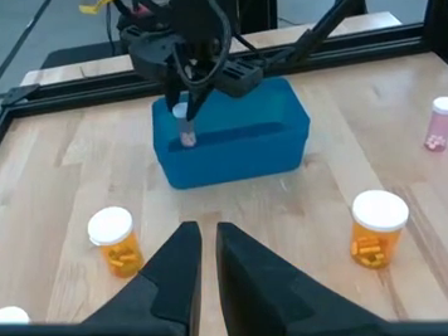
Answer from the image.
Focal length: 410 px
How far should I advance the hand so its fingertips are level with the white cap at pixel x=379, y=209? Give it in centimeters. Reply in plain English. Along the tool axis, the white cap at pixel x=379, y=209 sits beyond the tool tip by 23.0cm.
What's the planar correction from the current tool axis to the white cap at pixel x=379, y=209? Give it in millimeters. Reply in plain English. To line the gripper up with the white cap at pixel x=379, y=209 in its own frame, it should move 172mm to the right and 99mm down.
